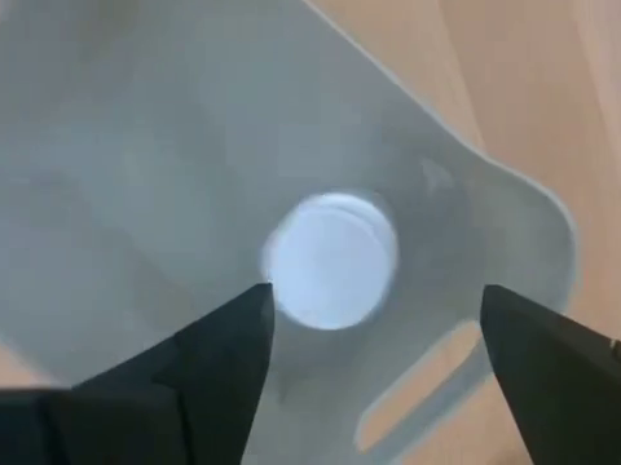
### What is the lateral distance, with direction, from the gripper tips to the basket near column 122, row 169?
left 11.8 cm

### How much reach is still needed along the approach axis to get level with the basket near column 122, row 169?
11.0 cm

